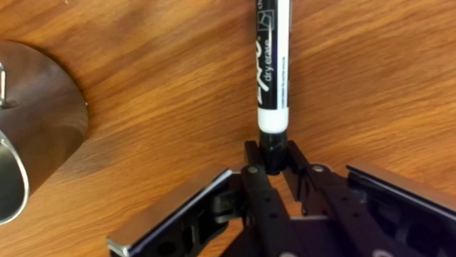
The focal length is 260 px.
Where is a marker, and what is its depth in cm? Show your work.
Pixel: (273, 64)
Edges: (257, 87), (288, 87)
Span in pixels = 288 - 257 = 31 px
Actual span ≈ 1.6 cm
Distance from the camera = focal length * actual span / span in pixels = 260 * 1.6 / 31 = 13.4 cm
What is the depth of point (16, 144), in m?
0.13
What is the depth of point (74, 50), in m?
0.17
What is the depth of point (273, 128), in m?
0.15
